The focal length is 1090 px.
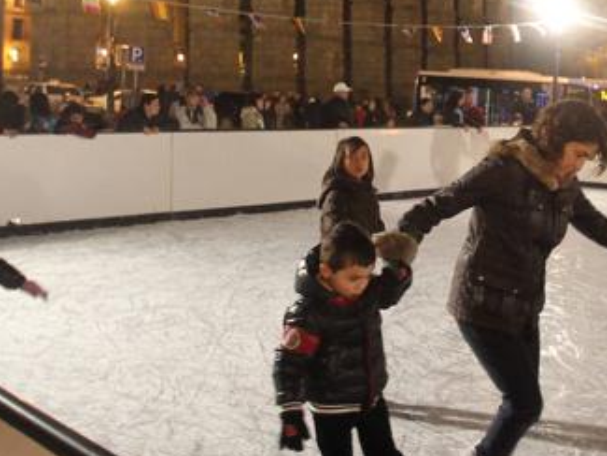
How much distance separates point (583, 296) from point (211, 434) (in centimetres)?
437

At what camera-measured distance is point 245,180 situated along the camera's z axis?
13264 millimetres

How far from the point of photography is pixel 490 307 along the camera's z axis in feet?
11.5

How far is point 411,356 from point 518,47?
46.2 metres

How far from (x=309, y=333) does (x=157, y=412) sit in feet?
7.04

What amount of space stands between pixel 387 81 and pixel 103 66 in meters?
19.2

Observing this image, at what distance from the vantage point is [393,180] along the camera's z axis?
15607mm

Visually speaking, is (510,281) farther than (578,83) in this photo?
No

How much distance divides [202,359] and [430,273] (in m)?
3.50

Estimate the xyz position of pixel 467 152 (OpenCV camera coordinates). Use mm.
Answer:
(2585, -1191, 16973)

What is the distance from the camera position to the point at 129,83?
28.8 meters

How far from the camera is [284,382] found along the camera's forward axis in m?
3.06

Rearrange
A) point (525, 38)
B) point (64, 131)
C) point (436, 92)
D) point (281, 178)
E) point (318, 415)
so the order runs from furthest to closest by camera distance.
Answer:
point (525, 38), point (436, 92), point (281, 178), point (64, 131), point (318, 415)

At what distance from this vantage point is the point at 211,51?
3017 centimetres

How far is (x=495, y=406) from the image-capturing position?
5.18 metres

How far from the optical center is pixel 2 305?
7.52 meters

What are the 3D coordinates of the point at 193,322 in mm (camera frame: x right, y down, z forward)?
(-705, 606, 7025)

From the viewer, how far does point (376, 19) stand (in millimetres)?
38565

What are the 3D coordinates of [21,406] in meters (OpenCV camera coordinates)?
(-0.47, 0.30, 1.86)

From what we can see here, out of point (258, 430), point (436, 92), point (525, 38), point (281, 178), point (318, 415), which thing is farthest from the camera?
point (525, 38)

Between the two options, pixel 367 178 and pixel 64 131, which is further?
pixel 64 131

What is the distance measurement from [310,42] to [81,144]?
23950mm

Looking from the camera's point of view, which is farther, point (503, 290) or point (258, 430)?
point (258, 430)
